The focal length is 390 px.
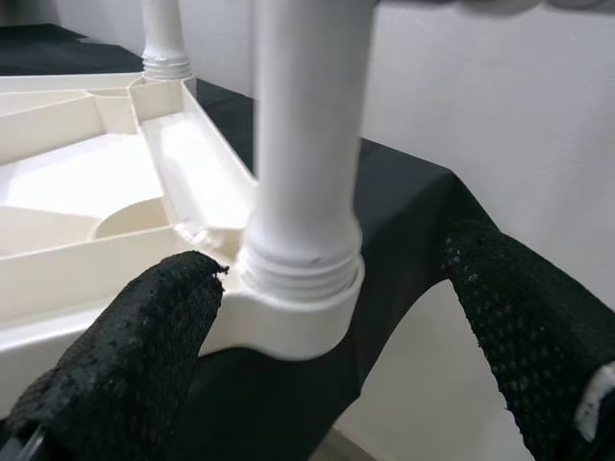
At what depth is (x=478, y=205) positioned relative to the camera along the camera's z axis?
15.30 inches

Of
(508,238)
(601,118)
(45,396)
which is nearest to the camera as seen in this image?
(45,396)

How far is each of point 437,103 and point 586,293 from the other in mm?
394

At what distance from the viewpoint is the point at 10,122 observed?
1.031 feet

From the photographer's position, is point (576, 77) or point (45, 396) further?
point (576, 77)

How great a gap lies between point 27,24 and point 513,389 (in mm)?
1190

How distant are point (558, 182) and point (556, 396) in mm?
387

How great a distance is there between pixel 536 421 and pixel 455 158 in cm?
40.3

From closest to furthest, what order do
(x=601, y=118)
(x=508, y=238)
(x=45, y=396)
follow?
1. (x=45, y=396)
2. (x=508, y=238)
3. (x=601, y=118)

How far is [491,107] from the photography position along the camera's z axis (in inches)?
15.49

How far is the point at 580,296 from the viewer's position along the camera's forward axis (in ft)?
0.223

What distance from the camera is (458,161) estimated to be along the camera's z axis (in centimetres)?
43.1

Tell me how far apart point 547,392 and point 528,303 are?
1.5cm

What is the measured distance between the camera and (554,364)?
63 mm

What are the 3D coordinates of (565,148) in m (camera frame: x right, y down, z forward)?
(0.243, -0.078, 0.369)

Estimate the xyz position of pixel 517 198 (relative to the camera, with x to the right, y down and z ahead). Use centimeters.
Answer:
(21.8, -3.3, 40.9)

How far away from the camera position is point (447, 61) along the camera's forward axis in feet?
1.319

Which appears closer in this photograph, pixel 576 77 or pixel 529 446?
pixel 529 446

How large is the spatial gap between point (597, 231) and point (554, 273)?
38.1cm

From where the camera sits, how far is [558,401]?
0.201ft

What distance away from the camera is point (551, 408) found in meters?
0.062

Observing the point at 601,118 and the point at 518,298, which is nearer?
the point at 518,298

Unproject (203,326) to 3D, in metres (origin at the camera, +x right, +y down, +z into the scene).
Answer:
(-0.025, 0.023, 0.091)
